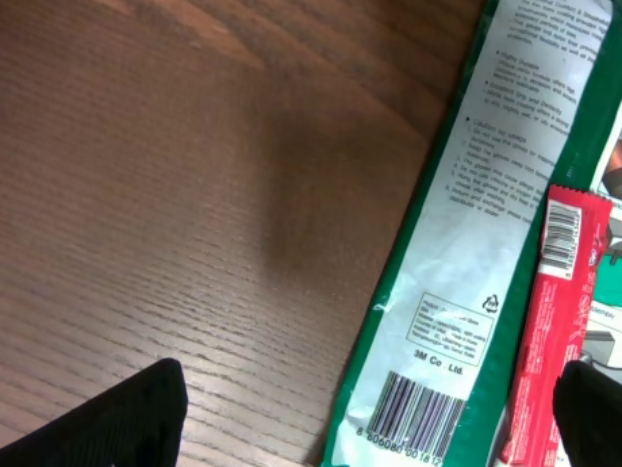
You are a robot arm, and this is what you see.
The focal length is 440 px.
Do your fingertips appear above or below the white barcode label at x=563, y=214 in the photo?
below
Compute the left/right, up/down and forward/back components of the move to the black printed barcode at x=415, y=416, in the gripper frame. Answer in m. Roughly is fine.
0.02 to the right, 0.08 down, 0.06 forward
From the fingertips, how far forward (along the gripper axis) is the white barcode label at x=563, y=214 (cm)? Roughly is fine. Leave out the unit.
11
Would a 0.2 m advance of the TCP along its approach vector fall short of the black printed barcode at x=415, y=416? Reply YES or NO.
NO
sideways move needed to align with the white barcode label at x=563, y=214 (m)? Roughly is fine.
0.09 to the right
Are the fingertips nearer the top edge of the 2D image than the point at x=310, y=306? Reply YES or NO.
NO
